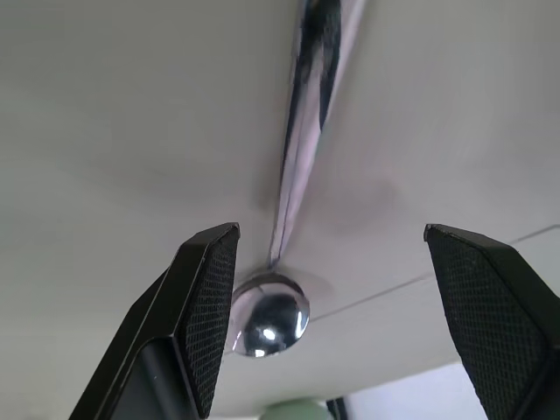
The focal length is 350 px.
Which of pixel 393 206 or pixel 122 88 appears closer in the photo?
pixel 122 88

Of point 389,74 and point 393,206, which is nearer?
point 389,74

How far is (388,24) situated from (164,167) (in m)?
0.064

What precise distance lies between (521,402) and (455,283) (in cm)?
2.8

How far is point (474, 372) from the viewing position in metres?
0.076

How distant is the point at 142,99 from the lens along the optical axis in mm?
77

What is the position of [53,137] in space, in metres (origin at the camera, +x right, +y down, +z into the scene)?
(-0.051, -0.017, 0.079)

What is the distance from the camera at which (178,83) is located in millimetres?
76

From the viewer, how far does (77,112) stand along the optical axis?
7.6cm

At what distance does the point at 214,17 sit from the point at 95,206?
6.3cm

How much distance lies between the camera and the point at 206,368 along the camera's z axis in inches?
2.72

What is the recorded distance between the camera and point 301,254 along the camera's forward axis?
0.136 meters

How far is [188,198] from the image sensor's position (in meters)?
0.104

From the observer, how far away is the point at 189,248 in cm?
7.4

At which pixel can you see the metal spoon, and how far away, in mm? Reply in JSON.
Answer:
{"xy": [302, 175], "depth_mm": 96}

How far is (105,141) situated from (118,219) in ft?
0.096

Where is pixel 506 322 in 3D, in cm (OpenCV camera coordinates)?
(4.4, 2.1, 6.5)

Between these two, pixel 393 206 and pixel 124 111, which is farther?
pixel 393 206
